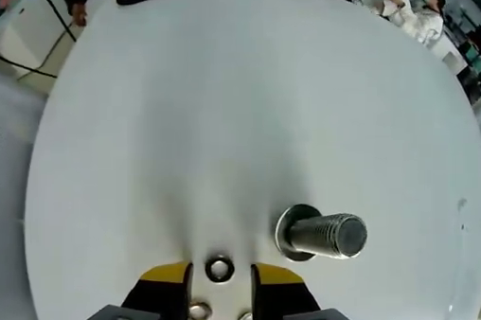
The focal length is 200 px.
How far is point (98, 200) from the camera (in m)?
0.132
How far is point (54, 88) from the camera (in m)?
0.164
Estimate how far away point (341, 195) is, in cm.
12.9
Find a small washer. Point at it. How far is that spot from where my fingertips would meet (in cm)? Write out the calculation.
Where the fingertips would meet: at (218, 269), depth ~ 12.5 cm
Small washer: at (220, 269), depth ~ 11.9 cm
Ahead = object depth - fingertip depth = 11.9 - 12.5 = -0.6 cm
Right of the fingertips ~ 0.1 cm
Down from the fingertips ~ -0.3 cm
Distance = sqrt(ahead**2 + right**2 + down**2) = sqrt((-0.6)**2 + 0.1**2 + (-0.3)**2) = 0.7 cm
